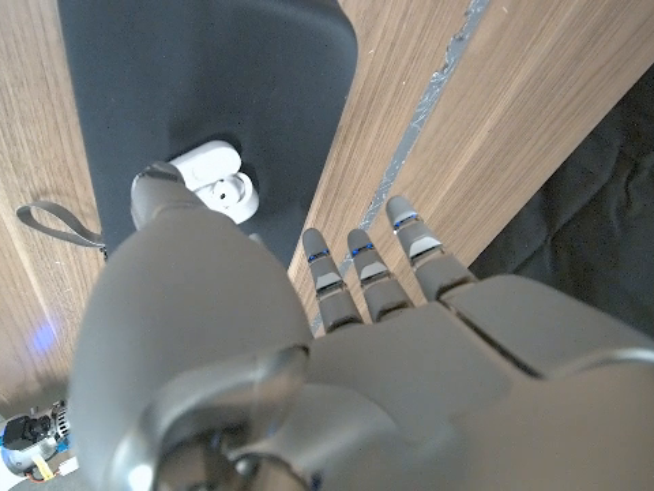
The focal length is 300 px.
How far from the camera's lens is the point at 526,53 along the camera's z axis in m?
0.310

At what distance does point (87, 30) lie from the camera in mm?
118

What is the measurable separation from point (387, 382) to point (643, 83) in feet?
1.718

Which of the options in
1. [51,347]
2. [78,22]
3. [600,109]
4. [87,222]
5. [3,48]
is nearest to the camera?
[78,22]

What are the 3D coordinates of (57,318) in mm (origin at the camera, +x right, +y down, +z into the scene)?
(-310, 77, 308)

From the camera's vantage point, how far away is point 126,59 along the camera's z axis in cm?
12.9

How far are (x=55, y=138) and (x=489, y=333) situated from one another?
0.920 feet

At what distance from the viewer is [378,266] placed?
121mm

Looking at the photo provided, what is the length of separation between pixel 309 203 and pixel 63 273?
263 mm

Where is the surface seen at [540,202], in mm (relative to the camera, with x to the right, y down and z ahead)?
(306, -57, 493)

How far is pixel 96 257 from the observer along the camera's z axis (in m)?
0.275

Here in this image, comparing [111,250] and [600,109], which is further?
[600,109]

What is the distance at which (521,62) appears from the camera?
12.37 inches

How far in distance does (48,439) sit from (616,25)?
0.731 meters

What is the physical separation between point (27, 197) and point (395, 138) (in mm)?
330

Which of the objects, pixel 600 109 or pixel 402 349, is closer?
pixel 402 349

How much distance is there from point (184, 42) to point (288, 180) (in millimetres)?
95

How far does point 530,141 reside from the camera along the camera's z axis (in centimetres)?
40.2

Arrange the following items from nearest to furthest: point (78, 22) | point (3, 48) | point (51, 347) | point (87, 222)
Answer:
point (78, 22), point (3, 48), point (87, 222), point (51, 347)

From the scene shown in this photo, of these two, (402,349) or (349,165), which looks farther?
(349,165)

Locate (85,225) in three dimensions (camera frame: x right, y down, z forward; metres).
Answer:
(-0.221, -0.017, 0.250)

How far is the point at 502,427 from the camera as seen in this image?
55mm

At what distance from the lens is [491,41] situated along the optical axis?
0.287 metres
